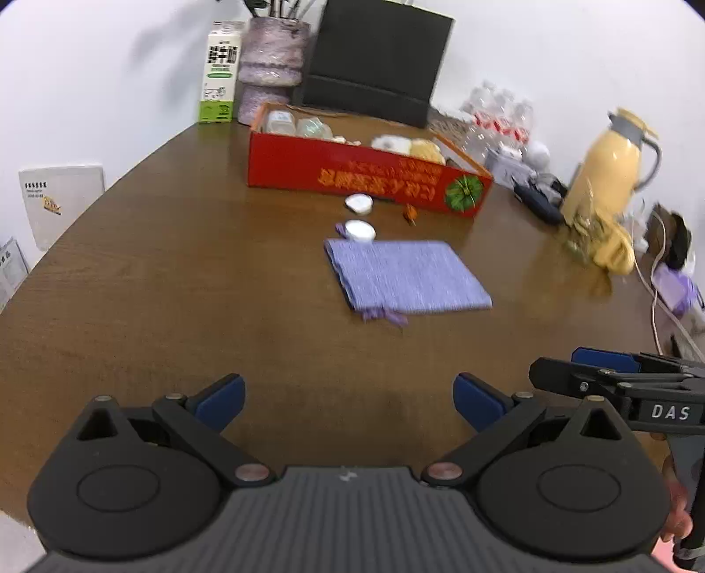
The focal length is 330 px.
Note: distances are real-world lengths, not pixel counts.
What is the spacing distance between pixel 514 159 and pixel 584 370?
666 mm

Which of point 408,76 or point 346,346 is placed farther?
point 408,76

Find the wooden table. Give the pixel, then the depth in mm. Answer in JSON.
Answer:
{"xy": [176, 287], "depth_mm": 227}

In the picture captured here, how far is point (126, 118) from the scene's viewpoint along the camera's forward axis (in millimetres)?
618

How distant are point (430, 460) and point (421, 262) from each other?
0.194m

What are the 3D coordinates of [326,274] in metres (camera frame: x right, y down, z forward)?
(-0.019, -0.017, 0.275)

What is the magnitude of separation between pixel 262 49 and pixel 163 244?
472 millimetres

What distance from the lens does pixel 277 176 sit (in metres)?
0.365

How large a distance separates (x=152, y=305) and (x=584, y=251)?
612 mm

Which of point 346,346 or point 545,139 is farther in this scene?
point 545,139

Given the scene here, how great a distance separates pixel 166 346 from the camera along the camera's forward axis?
0.187 metres

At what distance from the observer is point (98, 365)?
16.0 centimetres

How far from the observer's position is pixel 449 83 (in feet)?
2.086

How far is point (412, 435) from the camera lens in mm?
180

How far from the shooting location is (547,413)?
0.082 m

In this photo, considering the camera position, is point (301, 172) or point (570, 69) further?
point (570, 69)

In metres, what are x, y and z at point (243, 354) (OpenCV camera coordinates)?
(-0.067, 0.037, 0.198)

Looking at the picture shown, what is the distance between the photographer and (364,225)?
0.331 m
